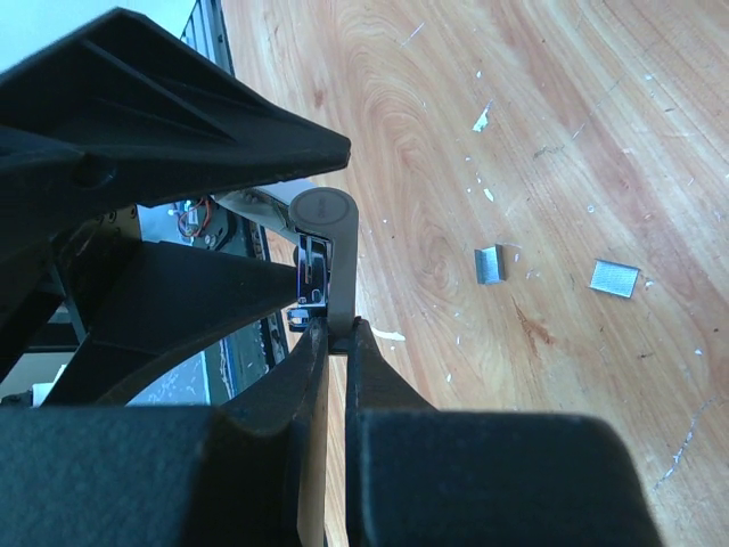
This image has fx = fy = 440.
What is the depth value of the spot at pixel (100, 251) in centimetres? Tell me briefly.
16.2 cm.
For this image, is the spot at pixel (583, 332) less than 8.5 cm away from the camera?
No.
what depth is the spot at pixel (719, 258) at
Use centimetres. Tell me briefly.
Approximately 15.7 cm.
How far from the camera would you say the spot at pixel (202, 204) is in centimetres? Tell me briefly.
Depth: 51.8 cm.
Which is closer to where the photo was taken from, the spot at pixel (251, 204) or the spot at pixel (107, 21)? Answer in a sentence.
The spot at pixel (107, 21) is closer to the camera.
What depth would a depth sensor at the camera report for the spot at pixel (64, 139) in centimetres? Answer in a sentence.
The camera is 10.8 cm from the spot at pixel (64, 139).
